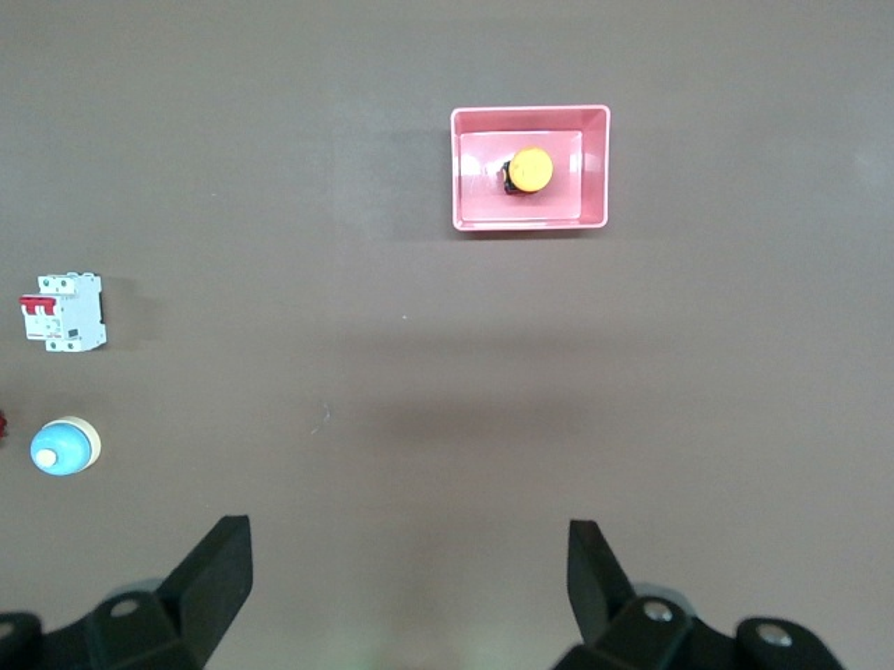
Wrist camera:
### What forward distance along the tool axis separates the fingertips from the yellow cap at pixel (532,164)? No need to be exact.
Around 34 cm.

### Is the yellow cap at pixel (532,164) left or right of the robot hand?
Right.

